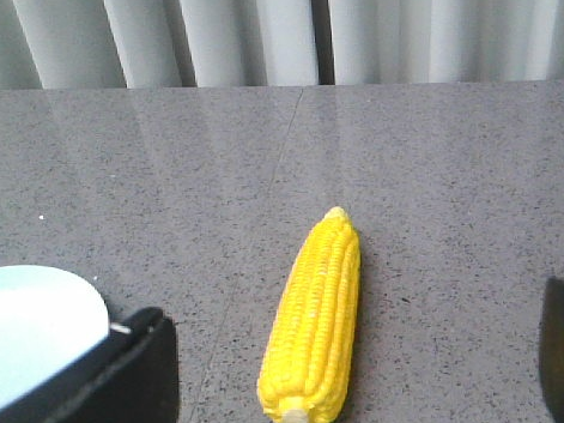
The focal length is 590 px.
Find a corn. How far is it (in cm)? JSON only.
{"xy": [302, 384], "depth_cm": 30.5}
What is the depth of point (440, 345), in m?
0.377
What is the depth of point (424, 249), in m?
0.454
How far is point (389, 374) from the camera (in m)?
0.361
